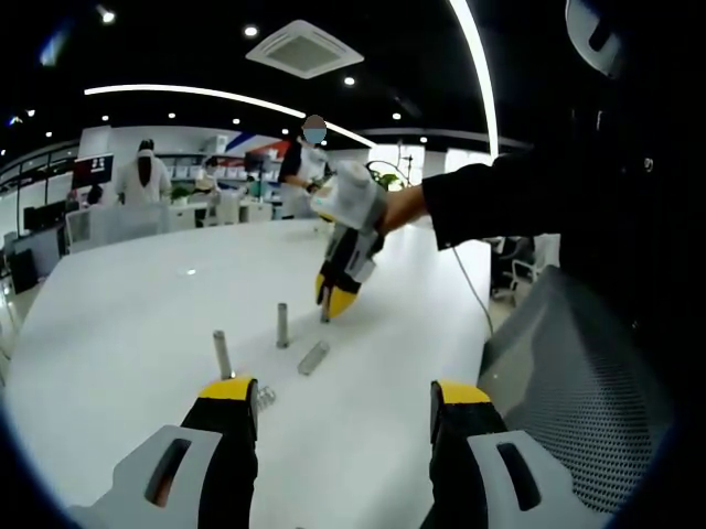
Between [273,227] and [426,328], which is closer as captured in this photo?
[426,328]

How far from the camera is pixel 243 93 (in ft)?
9.272

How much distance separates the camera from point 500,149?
3.278 metres

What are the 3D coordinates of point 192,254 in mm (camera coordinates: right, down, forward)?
(-477, -59, 592)

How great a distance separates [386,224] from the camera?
11.45 inches

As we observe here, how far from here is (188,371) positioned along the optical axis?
0.639 feet

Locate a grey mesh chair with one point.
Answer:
(574,374)

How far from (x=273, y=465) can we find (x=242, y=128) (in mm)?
5375

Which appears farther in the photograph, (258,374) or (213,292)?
(213,292)

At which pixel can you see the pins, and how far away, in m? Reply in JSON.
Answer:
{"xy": [282, 326], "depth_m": 0.265}

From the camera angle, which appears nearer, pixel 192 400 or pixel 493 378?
pixel 192 400

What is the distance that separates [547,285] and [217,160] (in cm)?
505.8

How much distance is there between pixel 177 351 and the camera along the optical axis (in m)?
0.218

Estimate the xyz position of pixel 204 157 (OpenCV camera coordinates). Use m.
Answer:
(-2.905, -2.333, 3.592)

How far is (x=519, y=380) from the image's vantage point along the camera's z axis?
0.616ft

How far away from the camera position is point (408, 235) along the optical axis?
137.0cm

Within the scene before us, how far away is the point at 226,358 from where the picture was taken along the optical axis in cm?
19.6

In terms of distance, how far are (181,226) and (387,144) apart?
14.660 ft

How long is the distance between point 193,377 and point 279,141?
550.1 cm
